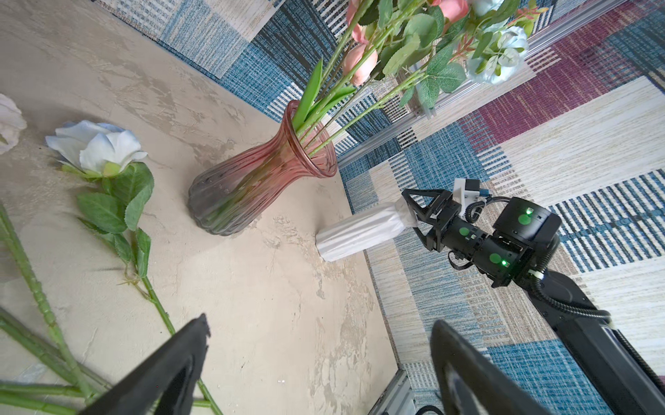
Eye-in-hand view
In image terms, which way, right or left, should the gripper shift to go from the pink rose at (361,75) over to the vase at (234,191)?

left

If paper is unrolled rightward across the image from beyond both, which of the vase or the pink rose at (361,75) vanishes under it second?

the pink rose

